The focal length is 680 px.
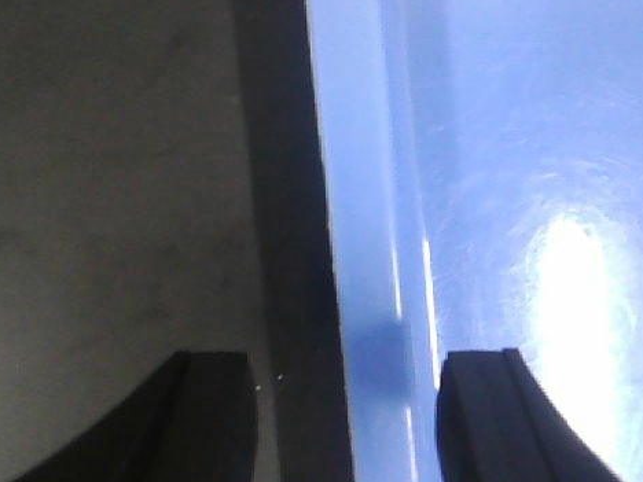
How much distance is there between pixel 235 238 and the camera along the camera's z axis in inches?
6.53

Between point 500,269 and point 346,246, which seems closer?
point 346,246

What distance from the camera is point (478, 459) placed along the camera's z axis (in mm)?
87

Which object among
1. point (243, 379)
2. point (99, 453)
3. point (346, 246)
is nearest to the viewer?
point (99, 453)

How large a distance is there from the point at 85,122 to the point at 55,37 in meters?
0.022

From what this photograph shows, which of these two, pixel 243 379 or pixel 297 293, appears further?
pixel 297 293

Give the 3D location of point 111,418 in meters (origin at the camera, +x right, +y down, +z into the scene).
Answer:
(-0.027, 0.023, 0.090)

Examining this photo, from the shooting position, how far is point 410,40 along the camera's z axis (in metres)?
0.160

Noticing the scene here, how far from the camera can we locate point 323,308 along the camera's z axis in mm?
166

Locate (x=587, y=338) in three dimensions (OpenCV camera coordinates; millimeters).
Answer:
(64, 23, 161)

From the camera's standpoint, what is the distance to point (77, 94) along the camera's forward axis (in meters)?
0.165

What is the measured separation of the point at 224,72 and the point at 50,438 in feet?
0.320

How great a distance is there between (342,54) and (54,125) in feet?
0.249

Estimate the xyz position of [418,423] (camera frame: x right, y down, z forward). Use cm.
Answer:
(2.2, 4.2, 15.7)

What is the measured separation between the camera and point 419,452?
15.2cm

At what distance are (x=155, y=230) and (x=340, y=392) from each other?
60 mm

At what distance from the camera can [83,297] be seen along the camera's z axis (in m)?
0.166

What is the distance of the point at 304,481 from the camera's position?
170 millimetres

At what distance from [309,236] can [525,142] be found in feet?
0.186

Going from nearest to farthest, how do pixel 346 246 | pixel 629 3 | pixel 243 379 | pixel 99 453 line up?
1. pixel 99 453
2. pixel 243 379
3. pixel 346 246
4. pixel 629 3

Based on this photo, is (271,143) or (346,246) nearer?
(346,246)

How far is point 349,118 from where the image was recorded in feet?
0.433
